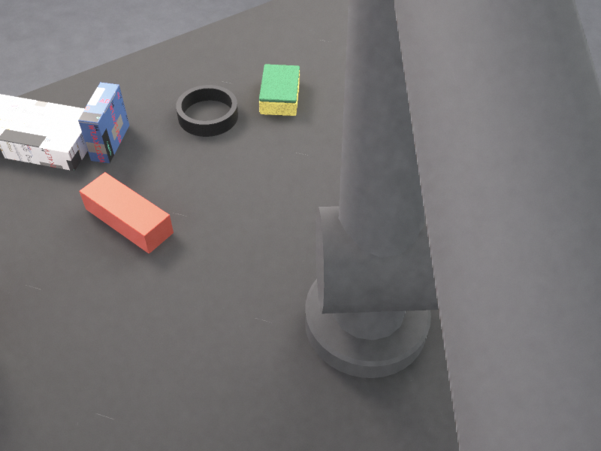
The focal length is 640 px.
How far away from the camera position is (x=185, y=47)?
109.3 centimetres

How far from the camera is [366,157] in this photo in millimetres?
542

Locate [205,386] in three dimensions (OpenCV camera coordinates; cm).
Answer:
(-10.3, 17.5, 69.7)

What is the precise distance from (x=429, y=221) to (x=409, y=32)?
95mm

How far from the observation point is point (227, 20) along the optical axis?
3.762 ft

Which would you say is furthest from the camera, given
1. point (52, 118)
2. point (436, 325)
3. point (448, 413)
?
point (52, 118)

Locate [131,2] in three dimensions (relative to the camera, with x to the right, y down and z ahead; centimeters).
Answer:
(-68.1, -90.0, 258.6)

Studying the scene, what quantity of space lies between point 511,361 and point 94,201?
2.275 feet

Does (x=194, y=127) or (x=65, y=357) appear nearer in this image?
(x=65, y=357)

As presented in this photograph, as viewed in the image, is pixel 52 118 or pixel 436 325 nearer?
pixel 436 325

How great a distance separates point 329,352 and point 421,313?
0.114 metres

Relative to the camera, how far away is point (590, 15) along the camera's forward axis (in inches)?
101.37

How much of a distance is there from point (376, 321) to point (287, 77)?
0.476 meters

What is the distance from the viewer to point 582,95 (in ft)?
0.831

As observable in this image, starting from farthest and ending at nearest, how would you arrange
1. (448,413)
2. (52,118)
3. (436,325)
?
(52,118)
(436,325)
(448,413)

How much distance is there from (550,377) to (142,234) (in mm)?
640

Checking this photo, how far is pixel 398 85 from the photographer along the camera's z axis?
0.496 meters

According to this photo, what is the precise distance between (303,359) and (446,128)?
0.498 meters

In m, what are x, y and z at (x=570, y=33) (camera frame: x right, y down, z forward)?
(0.113, -0.081, 0.269)

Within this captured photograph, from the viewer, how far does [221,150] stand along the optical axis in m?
0.933

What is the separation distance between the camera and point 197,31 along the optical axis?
112.5 cm

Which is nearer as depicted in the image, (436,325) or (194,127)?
(436,325)

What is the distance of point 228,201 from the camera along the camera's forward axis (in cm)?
87.0
